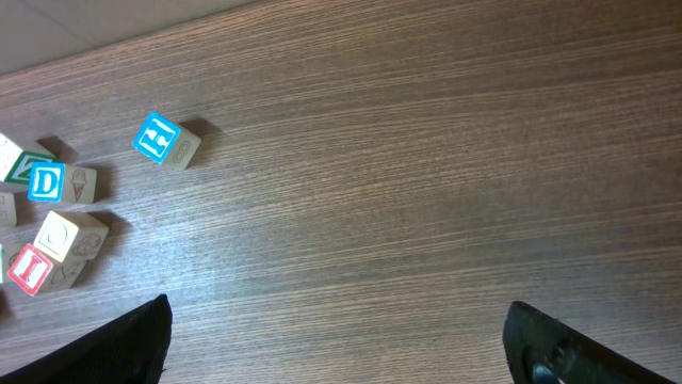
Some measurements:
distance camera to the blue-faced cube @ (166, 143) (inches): 10
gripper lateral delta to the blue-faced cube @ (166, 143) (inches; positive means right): -5
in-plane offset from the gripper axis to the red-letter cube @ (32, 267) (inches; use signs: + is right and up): [-9, -3]
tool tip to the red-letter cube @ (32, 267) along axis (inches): 5
